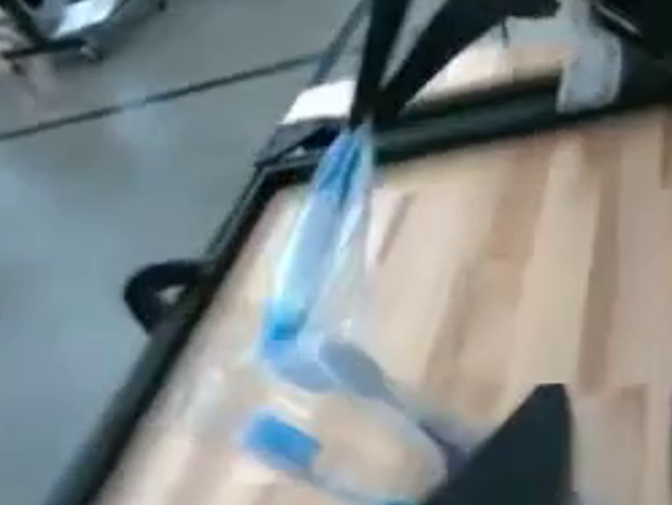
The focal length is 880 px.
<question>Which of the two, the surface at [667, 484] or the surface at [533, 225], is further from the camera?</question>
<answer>The surface at [533, 225], by depth.</answer>
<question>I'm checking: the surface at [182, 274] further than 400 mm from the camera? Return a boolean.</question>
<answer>True</answer>
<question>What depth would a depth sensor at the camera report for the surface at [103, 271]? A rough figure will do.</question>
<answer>Close to 2790 mm.</answer>
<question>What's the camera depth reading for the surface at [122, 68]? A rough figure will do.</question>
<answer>About 4133 mm.</answer>
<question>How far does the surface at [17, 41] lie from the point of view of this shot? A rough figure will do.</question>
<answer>About 4572 mm.</answer>
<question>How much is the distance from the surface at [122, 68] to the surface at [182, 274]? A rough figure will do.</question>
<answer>Estimated: 3574 mm.</answer>
